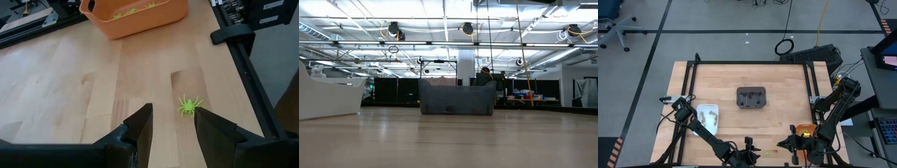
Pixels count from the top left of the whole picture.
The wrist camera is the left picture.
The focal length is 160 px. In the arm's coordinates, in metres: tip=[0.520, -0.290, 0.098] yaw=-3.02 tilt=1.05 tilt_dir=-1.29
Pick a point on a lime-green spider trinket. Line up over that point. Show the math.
Lime-green spider trinket: at (189, 104)
Where the gripper would land: (189, 153)
Offset right in the image ≈ 0.007 m
Offset up in the image ≈ 0.058 m
Image right, in the arm's axes = (cos(yaw), sin(yaw)) = (cos(-3.02), sin(-3.02)) = (-0.993, -0.121)
Image up, in the arm's axes = (-sin(yaw), cos(yaw)) = (0.121, -0.993)
Move = offset right × image right + offset up × image up = 0.007 × (-0.993, -0.121) + 0.058 × (0.121, -0.993) = (0.000, -0.058) m
Goal = tip + move = (0.520, -0.290) + (0.000, -0.058) = (0.520, -0.348) m
Distance to move = √(0.000² + (-0.058)²) = 0.058 m
Lined up before the move (within 0.02 m)? 0.058 ≥ 0.02, so no
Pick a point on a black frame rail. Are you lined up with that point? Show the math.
Black frame rail: at (249, 78)
Where the gripper would land: (189, 153)
Offset right in the image ≈ 0.089 m
Offset up in the image ≈ 0.086 m
Image right, in the arm's axes = (cos(yaw), sin(yaw)) = (cos(-3.02), sin(-3.02)) = (-0.993, -0.121)
Image up, in the arm's axes = (-sin(yaw), cos(yaw)) = (0.121, -0.993)
Move = offset right × image right + offset up × image up = 0.089 × (-0.993, -0.121) + 0.086 × (0.121, -0.993) = (-0.078, -0.096) m
Goal = tip + move = (0.520, -0.290) + (-0.078, -0.096) = (0.442, -0.386) m
Distance to move = √((-0.078)² + (-0.096)²) = 0.124 m
Lined up (within 0.02 m)? 0.124 ≥ 0.02, so no
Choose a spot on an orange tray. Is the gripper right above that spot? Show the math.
Orange tray: at (136, 13)
Where the gripper would land: (189, 153)
Offset right in the image ≈ -0.060 m
Offset up in the image ≈ 0.231 m
Image right, in the arm's axes = (cos(yaw), sin(yaw)) = (cos(-3.02), sin(-3.02)) = (-0.993, -0.121)
Image up, in the arm's axes = (-sin(yaw), cos(yaw)) = (0.121, -0.993)
Move = offset right × image right + offset up × image up = -0.060 × (-0.993, -0.121) + 0.231 × (0.121, -0.993) = (0.088, -0.222) m
Goal = tip + move = (0.520, -0.290) + (0.088, -0.222) = (0.608, -0.512) m
Distance to move = √(0.088² + (-0.222)²) = 0.239 m
Lined up (within 0.02 m)? 0.239 ≥ 0.02, so no
